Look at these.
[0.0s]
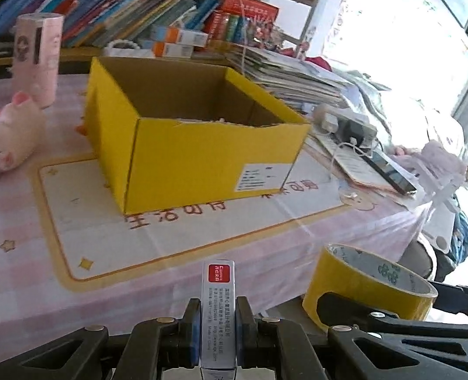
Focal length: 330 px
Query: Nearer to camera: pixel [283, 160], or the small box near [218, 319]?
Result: the small box near [218, 319]
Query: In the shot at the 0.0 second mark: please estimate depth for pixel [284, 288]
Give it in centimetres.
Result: 46.5 cm
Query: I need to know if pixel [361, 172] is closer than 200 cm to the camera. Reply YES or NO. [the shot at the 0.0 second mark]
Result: YES
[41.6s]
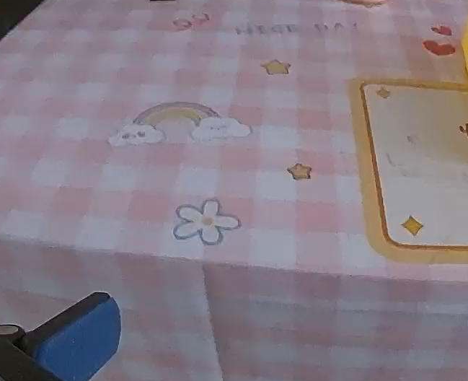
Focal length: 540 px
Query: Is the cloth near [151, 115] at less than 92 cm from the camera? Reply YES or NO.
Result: YES
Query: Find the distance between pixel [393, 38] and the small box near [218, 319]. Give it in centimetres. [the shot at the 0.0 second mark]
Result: 208.7 cm
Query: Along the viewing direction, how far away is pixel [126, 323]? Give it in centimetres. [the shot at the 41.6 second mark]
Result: 35.2 cm
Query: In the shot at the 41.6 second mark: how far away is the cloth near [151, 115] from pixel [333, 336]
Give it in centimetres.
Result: 21.6 cm
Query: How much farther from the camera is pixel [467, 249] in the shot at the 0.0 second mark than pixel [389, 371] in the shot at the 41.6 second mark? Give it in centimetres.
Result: 106.5 cm
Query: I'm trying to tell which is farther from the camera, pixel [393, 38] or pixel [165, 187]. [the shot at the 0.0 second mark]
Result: pixel [393, 38]
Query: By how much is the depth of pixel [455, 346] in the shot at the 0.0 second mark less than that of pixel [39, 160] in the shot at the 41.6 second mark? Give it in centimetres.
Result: 28.5 cm
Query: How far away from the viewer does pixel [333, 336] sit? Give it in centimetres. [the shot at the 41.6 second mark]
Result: 33.4 cm
